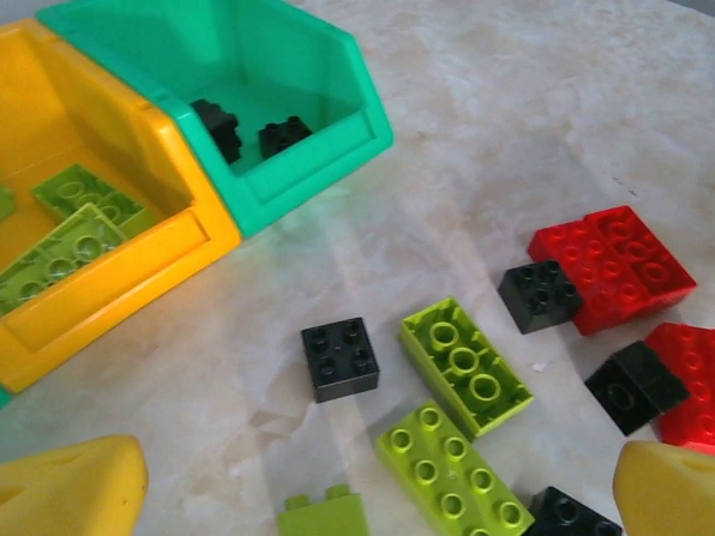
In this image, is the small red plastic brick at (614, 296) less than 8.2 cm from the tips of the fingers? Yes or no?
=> No
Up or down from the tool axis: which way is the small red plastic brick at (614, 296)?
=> Down
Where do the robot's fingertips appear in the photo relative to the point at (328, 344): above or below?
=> Below
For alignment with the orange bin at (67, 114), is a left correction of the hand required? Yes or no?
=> Yes
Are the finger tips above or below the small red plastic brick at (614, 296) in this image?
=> Below
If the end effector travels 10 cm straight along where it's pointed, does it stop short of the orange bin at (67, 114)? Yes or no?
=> Yes
